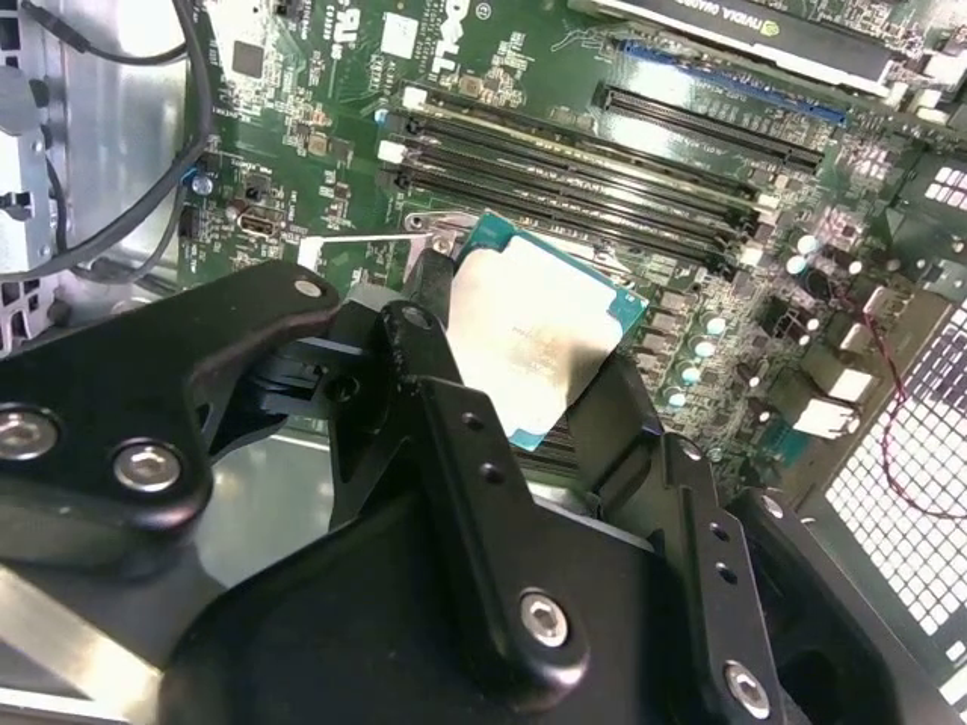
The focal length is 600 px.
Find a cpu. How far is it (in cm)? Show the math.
Position in the image: (532, 337)
Edges: (456, 272), (590, 380)
Span in pixels = sqrt((590 - 456)^2 + (380 - 272)^2) = 172 px
Real span ≈ 4.2 cm
Distance from the camera = focal length * real span / span in pixels = 600 * 4.2 / 172 = 14.7 cm
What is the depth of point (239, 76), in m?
0.226
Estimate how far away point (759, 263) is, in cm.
26.2
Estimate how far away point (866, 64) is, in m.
0.161
